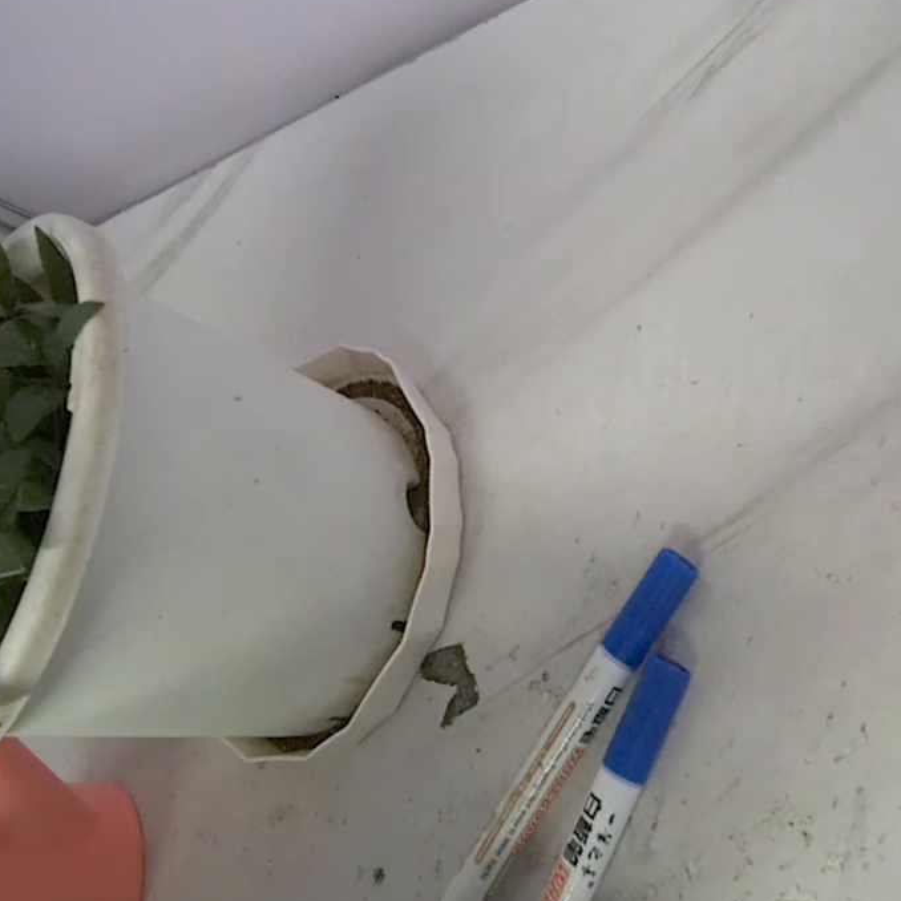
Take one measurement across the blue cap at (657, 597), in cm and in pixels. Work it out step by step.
Real size ≈ 3.5 cm
Edge pixels: (617, 659), (684, 557)
Size in the image = √((684 - 617)² + (659 - 557)²) = 122 px
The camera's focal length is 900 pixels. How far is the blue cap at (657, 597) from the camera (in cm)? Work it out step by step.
Depth = focal length × real size / size in the image = 900 × 3.5 / 122 = 25.8 cm
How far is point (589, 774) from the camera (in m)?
0.28
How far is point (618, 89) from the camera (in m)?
0.34
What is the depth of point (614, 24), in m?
0.35
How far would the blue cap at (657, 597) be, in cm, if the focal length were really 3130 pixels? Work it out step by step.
Depth = focal length × real size / size in the image = 3130 × 3.5 / 122 = 89.8 cm
